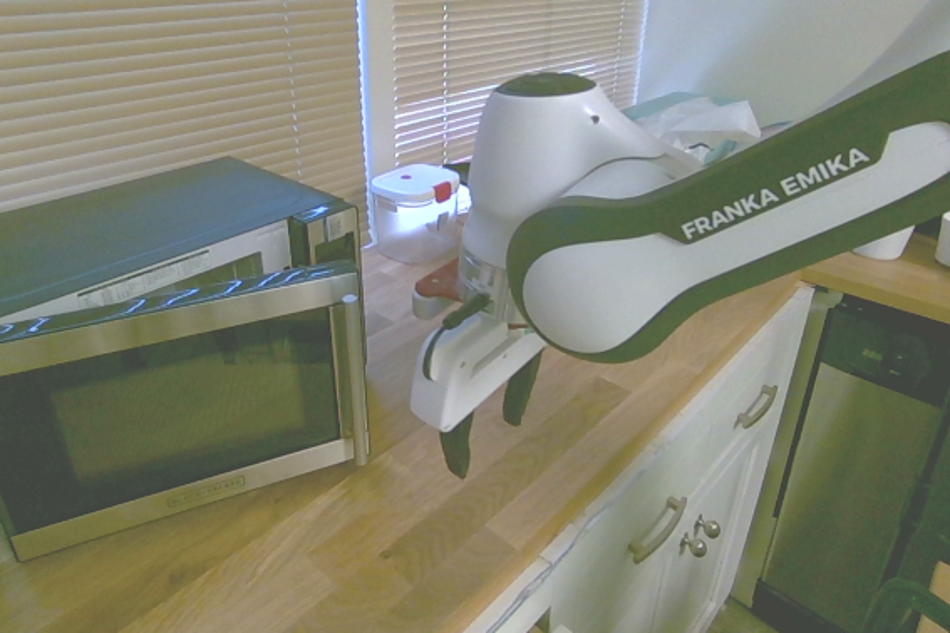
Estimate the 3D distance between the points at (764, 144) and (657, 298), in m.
0.090
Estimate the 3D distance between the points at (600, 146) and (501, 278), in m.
0.119
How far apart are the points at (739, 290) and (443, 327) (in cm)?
20.7
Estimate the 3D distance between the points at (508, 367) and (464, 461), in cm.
9.6
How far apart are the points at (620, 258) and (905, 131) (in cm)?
13.2
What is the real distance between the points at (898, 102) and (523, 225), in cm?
23.1
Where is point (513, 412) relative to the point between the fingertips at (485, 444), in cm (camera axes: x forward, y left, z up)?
1.8, -2.9, 2.5
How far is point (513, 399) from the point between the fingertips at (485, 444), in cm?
5.0
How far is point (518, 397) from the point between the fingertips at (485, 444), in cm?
5.4
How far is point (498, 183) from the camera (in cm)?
45.9
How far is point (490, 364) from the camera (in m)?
0.523
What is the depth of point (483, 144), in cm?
46.4
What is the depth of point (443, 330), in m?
0.477
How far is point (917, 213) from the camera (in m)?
0.289
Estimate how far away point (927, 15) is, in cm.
30.8
